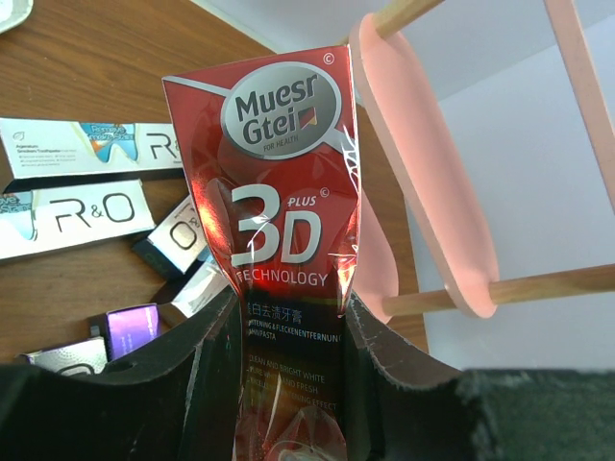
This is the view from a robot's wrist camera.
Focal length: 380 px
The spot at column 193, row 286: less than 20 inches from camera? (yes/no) yes
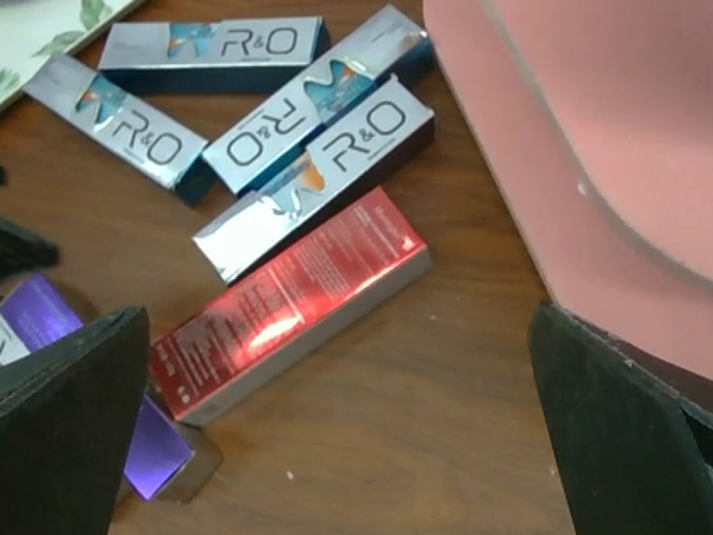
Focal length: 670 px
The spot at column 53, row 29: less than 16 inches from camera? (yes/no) no
